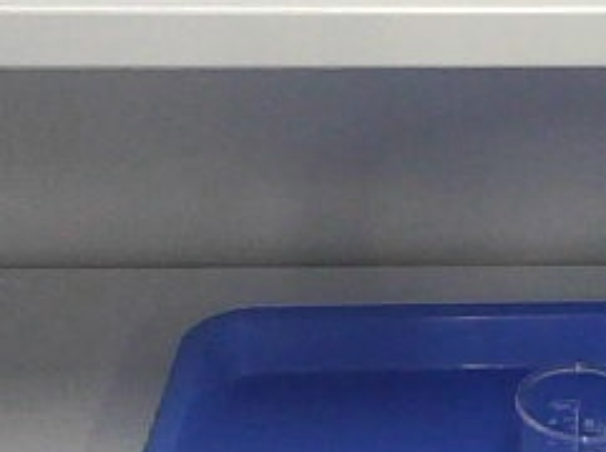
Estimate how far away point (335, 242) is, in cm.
81.6
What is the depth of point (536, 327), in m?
0.692
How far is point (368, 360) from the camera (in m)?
0.691
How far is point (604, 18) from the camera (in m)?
0.376
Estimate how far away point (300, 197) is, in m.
0.801
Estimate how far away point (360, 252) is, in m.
0.820
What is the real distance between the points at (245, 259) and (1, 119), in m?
0.175
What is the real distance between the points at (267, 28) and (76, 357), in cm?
40.2
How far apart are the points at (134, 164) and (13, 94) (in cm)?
8.4
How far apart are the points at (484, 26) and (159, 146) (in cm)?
45.0
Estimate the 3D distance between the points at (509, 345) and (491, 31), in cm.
33.7
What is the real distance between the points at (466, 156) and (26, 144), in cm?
27.8
